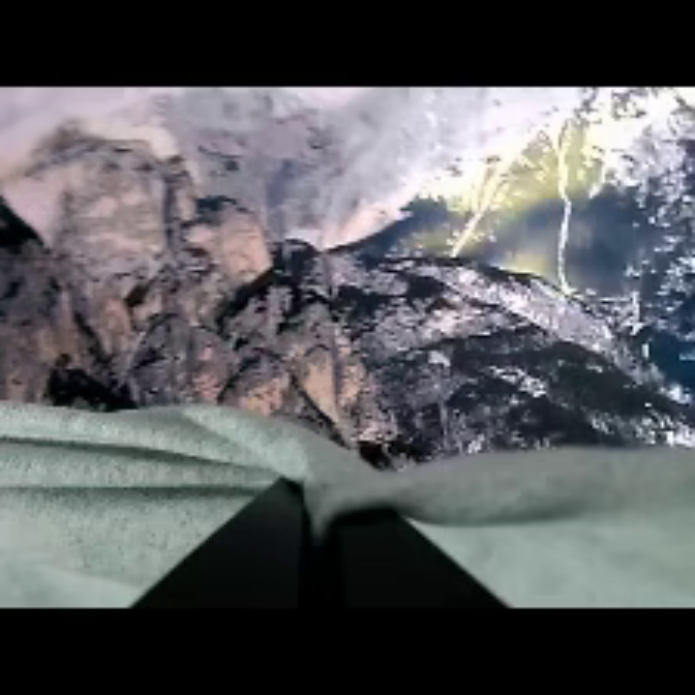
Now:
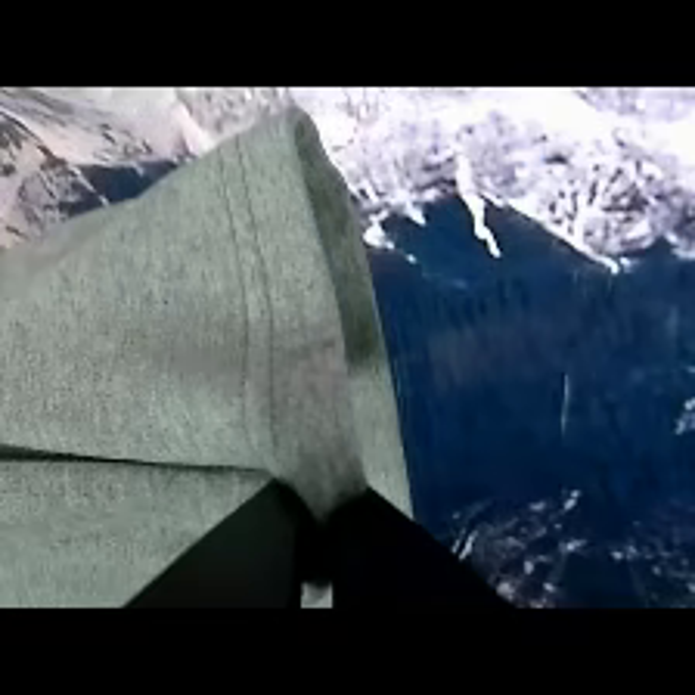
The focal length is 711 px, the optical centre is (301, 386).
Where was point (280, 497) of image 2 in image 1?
on the gripper
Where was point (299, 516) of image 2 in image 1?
on the gripper
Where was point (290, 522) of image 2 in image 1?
on the gripper
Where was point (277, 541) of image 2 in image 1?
on the gripper
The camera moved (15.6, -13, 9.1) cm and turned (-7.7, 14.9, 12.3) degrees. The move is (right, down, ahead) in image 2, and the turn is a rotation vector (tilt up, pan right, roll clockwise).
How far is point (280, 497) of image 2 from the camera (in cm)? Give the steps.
In image 1: it moves with the camera, so can't triangulate
Depth ~ 14.0 cm
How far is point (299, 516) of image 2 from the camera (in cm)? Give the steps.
In image 1: it moves with the camera, so can't triangulate
Depth ~ 13.6 cm
